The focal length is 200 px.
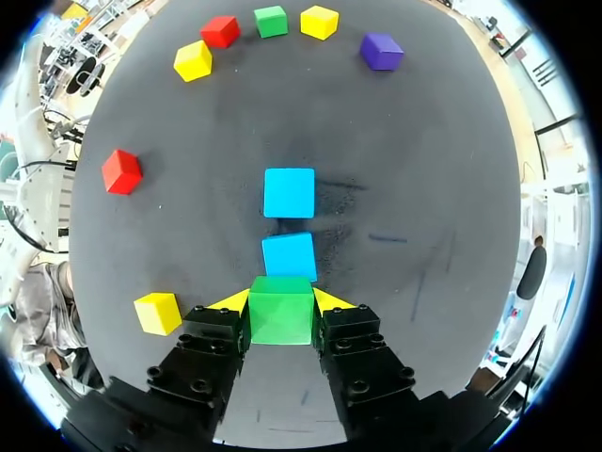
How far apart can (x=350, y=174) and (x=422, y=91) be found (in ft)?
0.449

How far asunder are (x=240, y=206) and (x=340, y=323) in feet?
0.369

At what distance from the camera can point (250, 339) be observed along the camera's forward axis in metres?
0.085

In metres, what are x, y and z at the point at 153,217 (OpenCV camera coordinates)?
(-0.124, -0.002, 0.153)

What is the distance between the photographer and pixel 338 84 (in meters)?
0.145

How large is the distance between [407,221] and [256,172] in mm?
127

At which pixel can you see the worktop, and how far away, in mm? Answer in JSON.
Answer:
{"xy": [423, 188], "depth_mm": 140}

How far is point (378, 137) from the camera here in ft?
0.469

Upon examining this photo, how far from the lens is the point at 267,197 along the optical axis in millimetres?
118

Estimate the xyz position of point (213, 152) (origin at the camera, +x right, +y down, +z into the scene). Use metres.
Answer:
(-0.062, -0.056, 0.150)

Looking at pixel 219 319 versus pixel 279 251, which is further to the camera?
pixel 279 251

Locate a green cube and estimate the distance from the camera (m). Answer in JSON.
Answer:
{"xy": [281, 318], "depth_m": 0.084}

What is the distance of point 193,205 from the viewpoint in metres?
0.151

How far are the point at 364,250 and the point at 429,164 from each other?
0.327 ft

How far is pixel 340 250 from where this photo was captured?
0.474 ft

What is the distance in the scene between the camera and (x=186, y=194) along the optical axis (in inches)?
5.96

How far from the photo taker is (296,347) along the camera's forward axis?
14.5 centimetres

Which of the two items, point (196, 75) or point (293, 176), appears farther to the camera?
point (196, 75)

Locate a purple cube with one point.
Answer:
[381,51]

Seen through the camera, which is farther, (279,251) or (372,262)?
(372,262)
